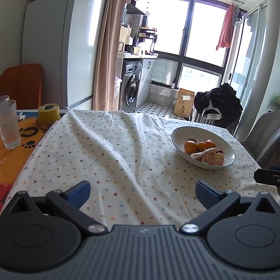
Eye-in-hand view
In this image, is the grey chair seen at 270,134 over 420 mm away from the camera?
Yes
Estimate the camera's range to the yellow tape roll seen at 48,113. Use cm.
Around 47.1 cm
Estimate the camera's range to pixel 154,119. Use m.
Around 0.619 m
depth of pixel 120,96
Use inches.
Around 70.0 in
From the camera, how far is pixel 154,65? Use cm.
Around 275.1 cm
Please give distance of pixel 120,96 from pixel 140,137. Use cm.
Around 141.2 cm
